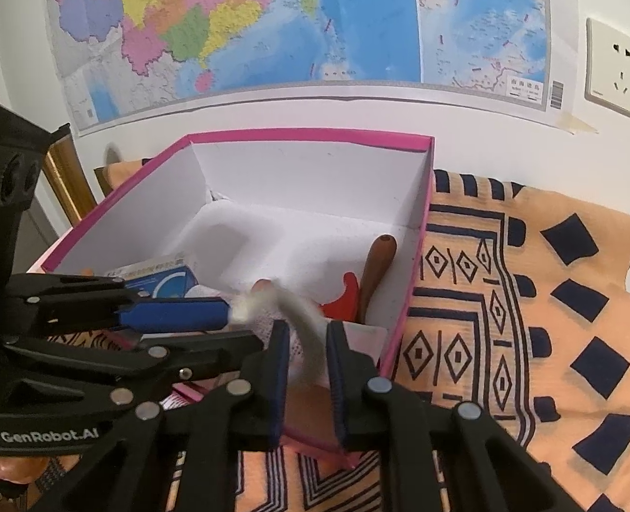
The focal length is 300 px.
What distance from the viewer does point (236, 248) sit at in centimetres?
31.7

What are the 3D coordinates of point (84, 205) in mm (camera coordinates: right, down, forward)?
(-416, -92, 412)

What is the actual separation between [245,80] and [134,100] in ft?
0.82

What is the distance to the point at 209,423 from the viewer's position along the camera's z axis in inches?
2.42

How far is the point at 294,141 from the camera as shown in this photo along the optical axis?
0.28 meters

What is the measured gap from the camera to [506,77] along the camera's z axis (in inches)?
7.76

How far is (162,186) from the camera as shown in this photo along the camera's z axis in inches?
12.32

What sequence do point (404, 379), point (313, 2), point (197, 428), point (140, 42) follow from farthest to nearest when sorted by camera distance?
point (140, 42) > point (313, 2) > point (404, 379) > point (197, 428)

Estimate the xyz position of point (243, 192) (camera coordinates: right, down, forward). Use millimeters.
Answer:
(-90, -80, 363)

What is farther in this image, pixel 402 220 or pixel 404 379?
pixel 402 220

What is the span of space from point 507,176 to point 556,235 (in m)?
0.08

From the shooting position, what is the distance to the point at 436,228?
0.952 feet

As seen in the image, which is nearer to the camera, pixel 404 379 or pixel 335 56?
pixel 404 379

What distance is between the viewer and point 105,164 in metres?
0.56

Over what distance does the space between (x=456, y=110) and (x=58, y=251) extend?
0.41m

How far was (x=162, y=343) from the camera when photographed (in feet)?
0.32

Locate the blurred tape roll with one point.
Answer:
(288, 315)

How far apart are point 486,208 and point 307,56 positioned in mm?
244
